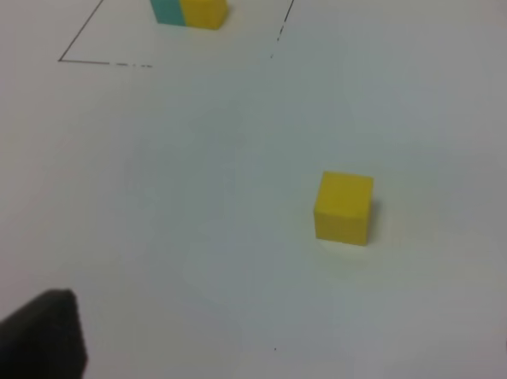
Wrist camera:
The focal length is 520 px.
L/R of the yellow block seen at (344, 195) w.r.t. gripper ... right
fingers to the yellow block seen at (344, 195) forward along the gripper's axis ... 10.0in
